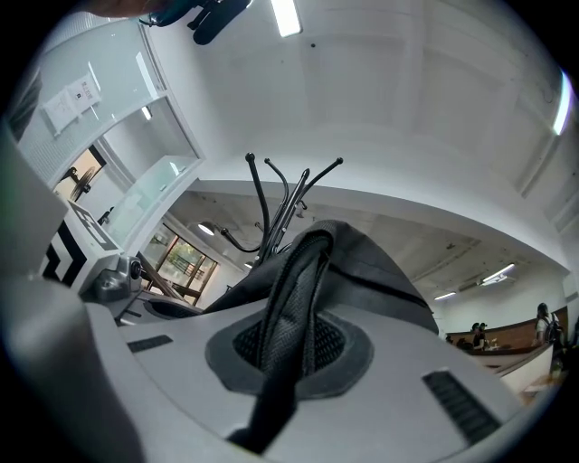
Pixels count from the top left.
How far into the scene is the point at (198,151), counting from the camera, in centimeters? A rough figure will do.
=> It's 133 centimeters away.
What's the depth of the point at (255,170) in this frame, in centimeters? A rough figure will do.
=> It's about 28 centimeters away.
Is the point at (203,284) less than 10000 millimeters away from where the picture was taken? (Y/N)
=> Y
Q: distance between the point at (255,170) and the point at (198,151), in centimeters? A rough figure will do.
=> They're about 171 centimeters apart.
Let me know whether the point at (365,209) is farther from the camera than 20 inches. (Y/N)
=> Y
